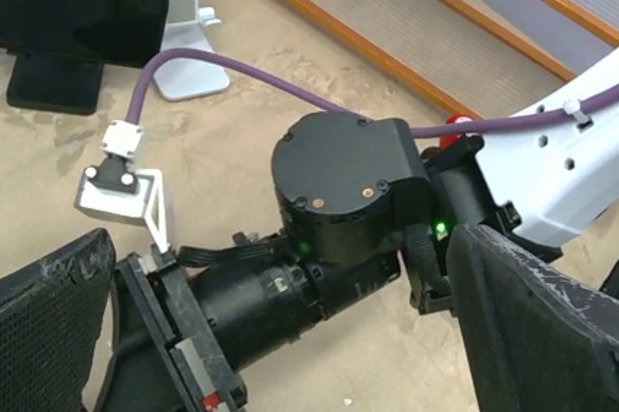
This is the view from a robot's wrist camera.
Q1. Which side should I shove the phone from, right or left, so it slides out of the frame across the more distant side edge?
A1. Left.

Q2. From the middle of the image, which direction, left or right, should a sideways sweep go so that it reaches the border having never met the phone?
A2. Right.

